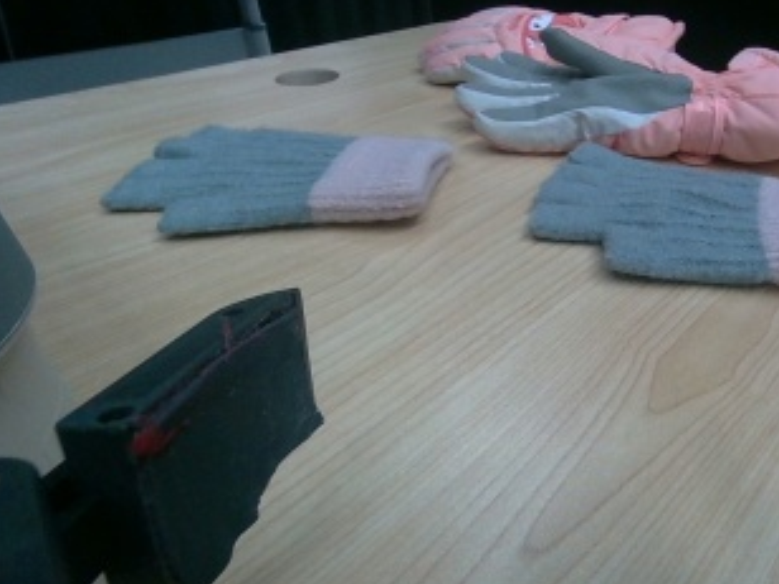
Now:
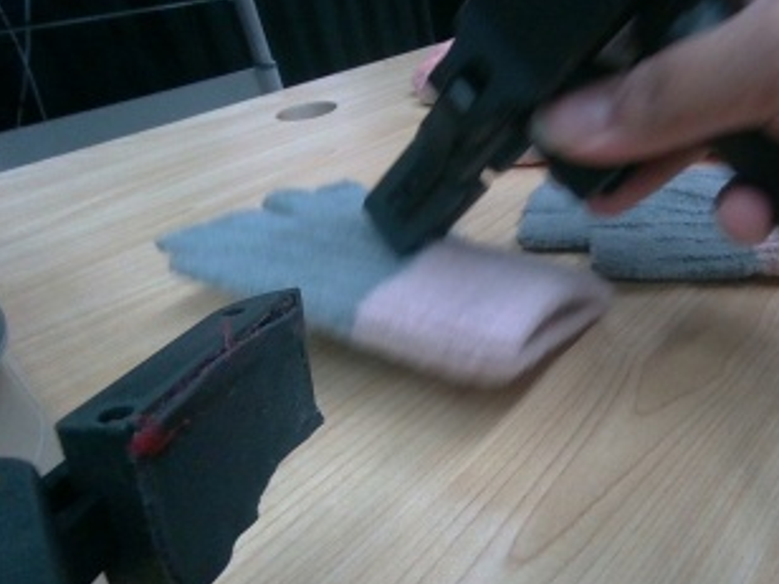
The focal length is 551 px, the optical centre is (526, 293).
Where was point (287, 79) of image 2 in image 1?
[278, 43]
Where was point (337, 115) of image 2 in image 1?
[340, 84]
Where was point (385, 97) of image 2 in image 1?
[389, 71]
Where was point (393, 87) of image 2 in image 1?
[397, 61]
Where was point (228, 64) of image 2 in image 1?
[215, 21]
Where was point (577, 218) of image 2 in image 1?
[590, 212]
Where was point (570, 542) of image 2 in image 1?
[585, 535]
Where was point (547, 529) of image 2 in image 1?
[562, 521]
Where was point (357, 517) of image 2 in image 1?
[368, 497]
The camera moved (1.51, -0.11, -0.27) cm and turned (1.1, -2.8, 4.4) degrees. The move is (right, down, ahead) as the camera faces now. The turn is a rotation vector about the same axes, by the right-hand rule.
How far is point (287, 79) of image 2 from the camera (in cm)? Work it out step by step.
Same point in image 1: (278, 43)
Lens distortion: small
Without the rotation = (278, 43) rotated by (-1.1, 2.8, -4.4) degrees = (294, 79)
Shift in x = 294 - 287 = 7 px, too small to triangulate
Depth by eye ≈ 152.8 cm
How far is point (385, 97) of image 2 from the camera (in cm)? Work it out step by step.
Same point in image 1: (389, 71)
Lens distortion: small
Without the rotation = (389, 71) rotated by (-1.1, 2.8, -4.4) degrees = (402, 96)
Shift in x = 402 - 385 = 17 px
Pixels from centre = 402 - 526 = -124 px
Depth = (focal length × move right - pixels from centre × move ahead) / shift = (551 × 1.51 - (-124) × (-0.27)) / 17 = (832.01 - 33.48) / 17 = 798.53 / 17 = 47.0 cm
